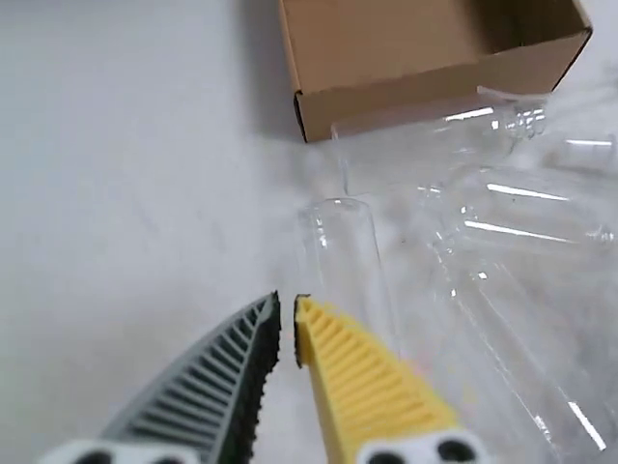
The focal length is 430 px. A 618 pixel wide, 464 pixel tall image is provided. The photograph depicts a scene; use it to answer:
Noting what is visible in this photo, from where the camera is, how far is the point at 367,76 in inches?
11.93

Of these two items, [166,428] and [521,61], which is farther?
[521,61]

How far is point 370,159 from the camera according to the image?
0.27 metres

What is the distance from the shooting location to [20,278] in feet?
0.91

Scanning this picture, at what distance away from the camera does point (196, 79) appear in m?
0.32

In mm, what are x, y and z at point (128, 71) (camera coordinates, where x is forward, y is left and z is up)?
(335, 139, 126)

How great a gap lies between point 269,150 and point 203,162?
0.04 m

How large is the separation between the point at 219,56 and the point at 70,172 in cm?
13.6

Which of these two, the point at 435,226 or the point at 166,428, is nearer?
the point at 166,428

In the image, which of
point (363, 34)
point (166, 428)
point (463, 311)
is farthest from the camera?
point (363, 34)

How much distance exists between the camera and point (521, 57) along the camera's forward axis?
24.3cm

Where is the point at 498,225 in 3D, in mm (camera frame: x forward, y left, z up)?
(250, -108, 5)

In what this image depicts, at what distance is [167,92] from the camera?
1.054 ft

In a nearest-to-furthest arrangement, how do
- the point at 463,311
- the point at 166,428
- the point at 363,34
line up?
the point at 166,428, the point at 463,311, the point at 363,34

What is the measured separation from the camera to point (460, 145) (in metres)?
0.27

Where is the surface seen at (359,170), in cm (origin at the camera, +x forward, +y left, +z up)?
(26.9, -3.1, 4.0)

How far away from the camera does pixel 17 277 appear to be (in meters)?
0.28

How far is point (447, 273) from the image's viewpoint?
0.798 ft

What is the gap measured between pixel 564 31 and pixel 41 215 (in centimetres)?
34.3

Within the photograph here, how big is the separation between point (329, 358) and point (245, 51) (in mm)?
278

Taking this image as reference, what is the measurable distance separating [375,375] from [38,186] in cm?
29.6

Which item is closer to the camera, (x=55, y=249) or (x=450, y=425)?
(x=450, y=425)

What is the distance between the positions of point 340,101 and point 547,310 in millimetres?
161
